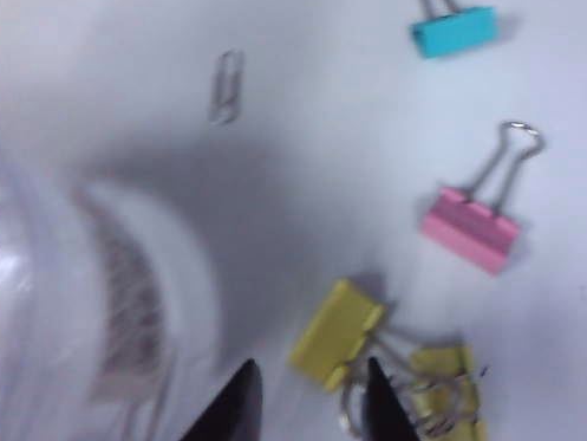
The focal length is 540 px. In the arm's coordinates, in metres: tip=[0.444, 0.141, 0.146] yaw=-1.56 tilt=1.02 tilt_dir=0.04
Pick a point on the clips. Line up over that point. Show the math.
Clips: pixel (338, 334)
Where the gripper would land: (343, 388)
Gap right in the image ~ -0.002 m
Gap up in the image ~ 0.014 m
Image right, in the arm's axes = (cos(yaw), sin(yaw)) = (cos(-1.56), sin(-1.56)) = (0.011, -1.000)
Image up, in the arm's axes = (-sin(yaw), cos(yaw)) = (1.000, 0.011)
Move = gap right * image right + gap up * image up = -0.002 * (0.011, -1.000) + 0.014 * (1.000, 0.011) = (0.014, 0.002) m
Target = tip + move = (0.444, 0.141) + (0.014, 0.002) = (0.458, 0.143) m
Distance to move = sqrt(0.014**2 + 0.002**2) = 0.014 m
Already lined up (within 0.02 m)? 0.014 < 0.02, so yes
